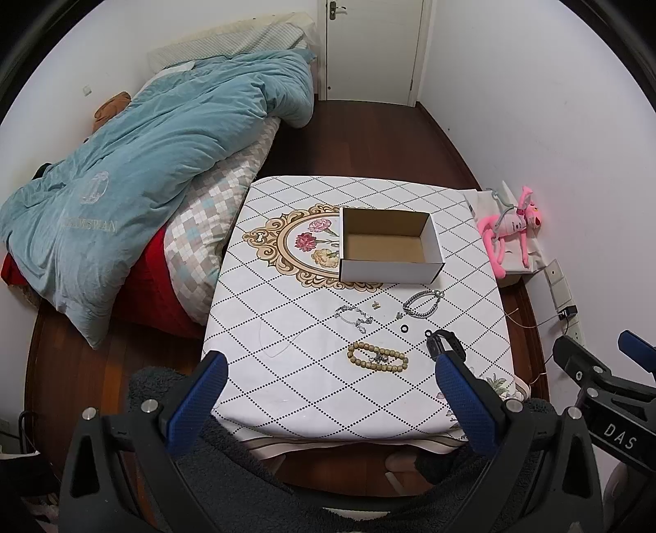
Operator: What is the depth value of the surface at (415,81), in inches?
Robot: 67.2 in.
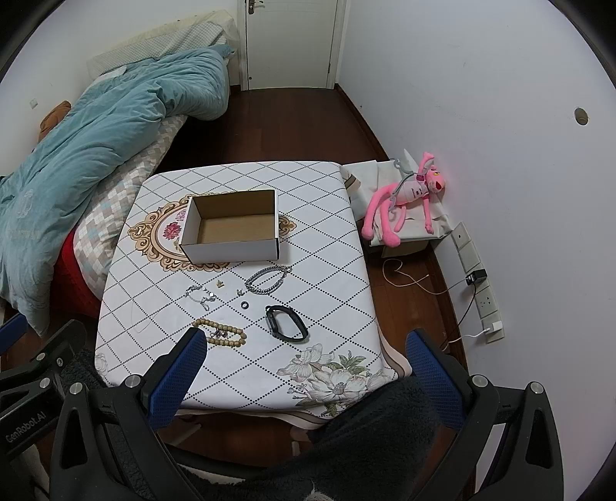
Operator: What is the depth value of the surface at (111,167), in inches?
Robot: 18.6 in.
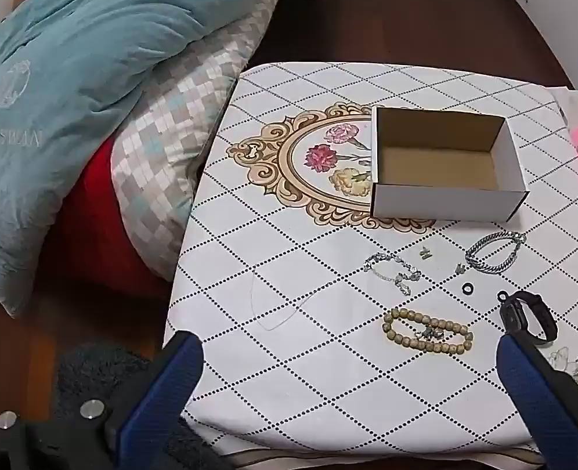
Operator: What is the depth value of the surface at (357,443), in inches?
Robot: 12.1 in.
